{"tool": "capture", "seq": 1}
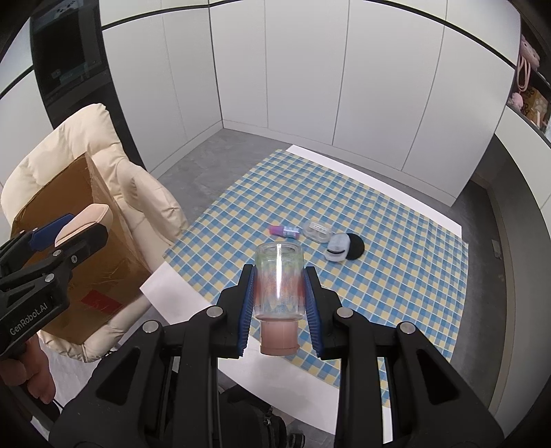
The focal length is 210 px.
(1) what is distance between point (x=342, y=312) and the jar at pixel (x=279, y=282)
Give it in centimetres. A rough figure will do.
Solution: approx. 4 centimeters
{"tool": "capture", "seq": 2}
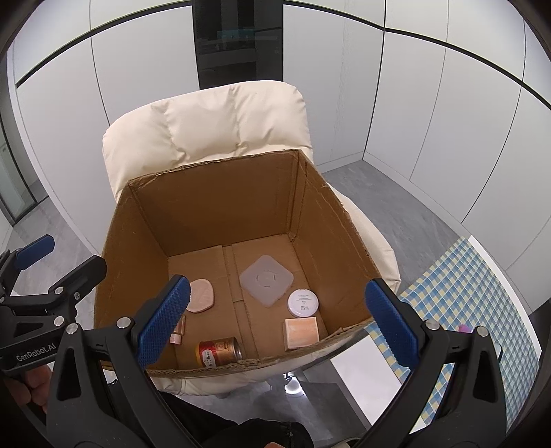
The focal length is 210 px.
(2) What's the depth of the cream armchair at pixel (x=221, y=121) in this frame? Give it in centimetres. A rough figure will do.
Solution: approx. 46 centimeters
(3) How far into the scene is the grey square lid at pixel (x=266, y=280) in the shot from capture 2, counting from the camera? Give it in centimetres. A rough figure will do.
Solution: approx. 38 centimeters
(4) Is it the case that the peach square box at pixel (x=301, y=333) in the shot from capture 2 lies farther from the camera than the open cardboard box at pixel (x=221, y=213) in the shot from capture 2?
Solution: no
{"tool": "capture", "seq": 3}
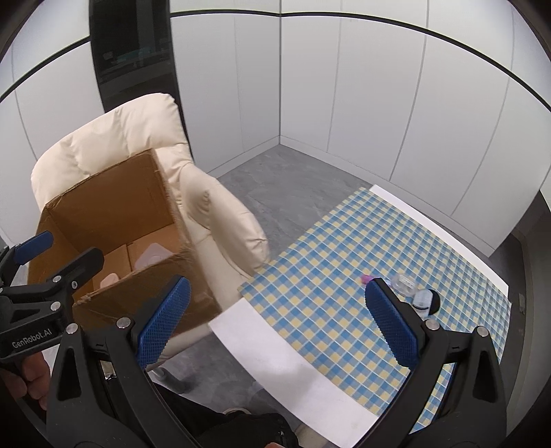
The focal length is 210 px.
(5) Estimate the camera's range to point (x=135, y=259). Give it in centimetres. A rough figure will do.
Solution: approx. 42 centimeters
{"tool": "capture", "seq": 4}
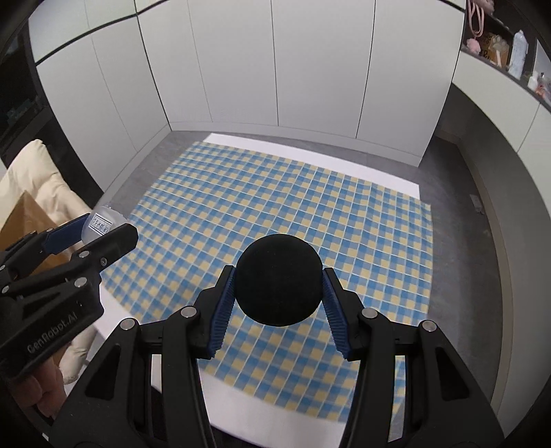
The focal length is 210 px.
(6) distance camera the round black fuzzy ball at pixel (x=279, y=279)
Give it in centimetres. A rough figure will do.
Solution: approx. 11 centimeters
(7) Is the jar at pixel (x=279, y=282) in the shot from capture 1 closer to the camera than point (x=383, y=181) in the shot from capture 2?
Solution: yes
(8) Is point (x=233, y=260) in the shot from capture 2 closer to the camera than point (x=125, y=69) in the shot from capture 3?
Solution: yes
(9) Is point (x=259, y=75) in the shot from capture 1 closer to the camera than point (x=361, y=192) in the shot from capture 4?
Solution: no
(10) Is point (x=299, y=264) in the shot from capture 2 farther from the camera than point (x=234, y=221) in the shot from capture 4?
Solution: yes
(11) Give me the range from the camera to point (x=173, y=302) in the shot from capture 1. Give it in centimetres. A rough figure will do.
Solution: approx. 32 centimeters
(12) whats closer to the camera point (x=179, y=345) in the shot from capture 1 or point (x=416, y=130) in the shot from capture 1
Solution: point (x=179, y=345) in the shot from capture 1
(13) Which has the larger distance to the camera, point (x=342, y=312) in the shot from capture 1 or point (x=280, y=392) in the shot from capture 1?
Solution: point (x=280, y=392) in the shot from capture 1
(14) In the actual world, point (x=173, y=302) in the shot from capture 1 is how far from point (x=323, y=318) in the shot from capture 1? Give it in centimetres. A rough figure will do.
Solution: approx. 33 centimeters
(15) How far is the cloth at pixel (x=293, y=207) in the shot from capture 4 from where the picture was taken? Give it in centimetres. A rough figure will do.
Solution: approx. 38 centimeters
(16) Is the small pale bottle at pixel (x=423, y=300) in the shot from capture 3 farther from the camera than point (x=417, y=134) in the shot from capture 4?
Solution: no
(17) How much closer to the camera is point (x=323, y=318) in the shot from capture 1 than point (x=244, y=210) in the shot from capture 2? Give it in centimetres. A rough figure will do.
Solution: 33 centimeters
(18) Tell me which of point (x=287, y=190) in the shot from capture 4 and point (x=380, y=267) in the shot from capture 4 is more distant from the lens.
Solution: point (x=287, y=190) in the shot from capture 4
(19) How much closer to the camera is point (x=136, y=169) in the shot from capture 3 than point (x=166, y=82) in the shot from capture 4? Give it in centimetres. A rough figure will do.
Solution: 74 centimeters
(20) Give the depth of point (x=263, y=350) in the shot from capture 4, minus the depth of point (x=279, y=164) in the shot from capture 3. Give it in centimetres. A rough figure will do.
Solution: -121 centimeters
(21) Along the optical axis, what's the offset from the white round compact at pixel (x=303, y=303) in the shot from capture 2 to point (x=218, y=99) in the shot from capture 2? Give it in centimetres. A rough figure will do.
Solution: approx. 7 centimeters
